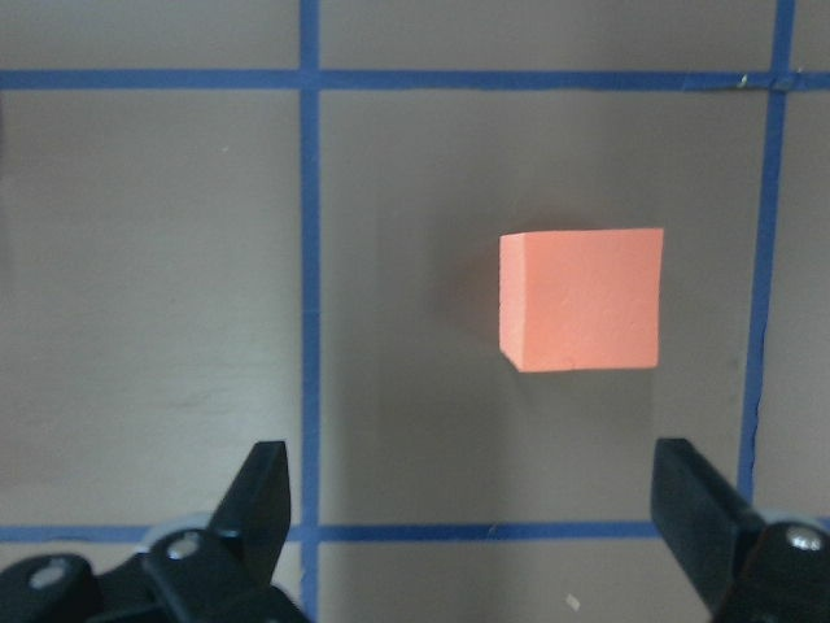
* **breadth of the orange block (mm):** 77
